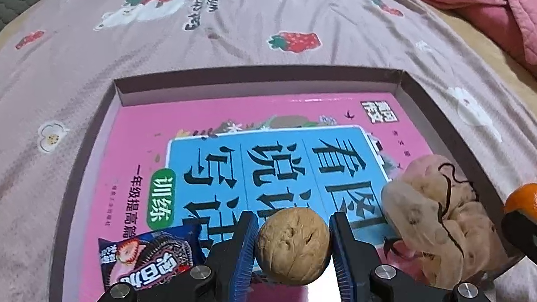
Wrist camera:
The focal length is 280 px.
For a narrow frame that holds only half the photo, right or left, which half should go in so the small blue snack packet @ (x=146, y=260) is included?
left
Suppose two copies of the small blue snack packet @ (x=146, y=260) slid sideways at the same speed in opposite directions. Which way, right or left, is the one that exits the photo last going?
right
